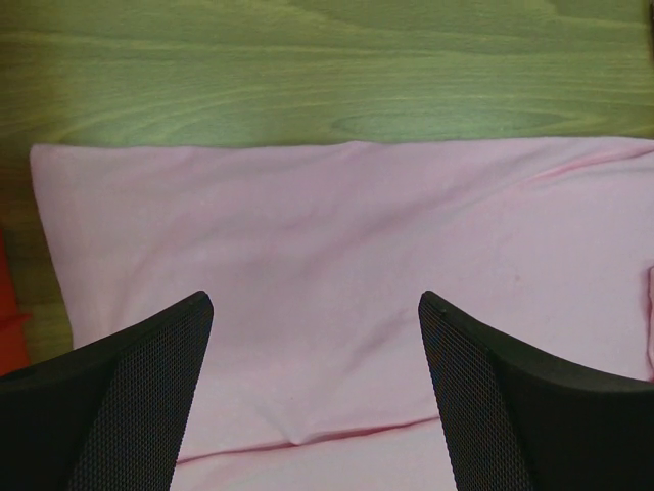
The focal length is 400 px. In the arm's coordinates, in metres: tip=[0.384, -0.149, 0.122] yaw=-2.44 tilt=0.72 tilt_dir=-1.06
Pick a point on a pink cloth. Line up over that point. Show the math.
Pink cloth: at (337, 235)
Spot straight below the gripper: (292, 253)
Offset right in the picture ≈ 0.028 m
Offset up in the picture ≈ 0.010 m
Picture right, in the arm's axes = (cos(yaw), sin(yaw)) = (cos(-2.44), sin(-2.44)) = (-0.764, -0.645)
Picture up, in the arm's axes = (-sin(yaw), cos(yaw)) = (0.645, -0.764)
Move = offset right × picture right + offset up × picture up = 0.028 × (-0.764, -0.645) + 0.010 × (0.645, -0.764) = (-0.015, -0.026) m
Target = tip + move = (0.384, -0.149) + (-0.015, -0.026) = (0.369, -0.175) m
Distance to move = √((-0.015)² + (-0.026)²) = 0.030 m
Lined up to begin with (within 0.02 m)? 0.030 ≥ 0.02, so no
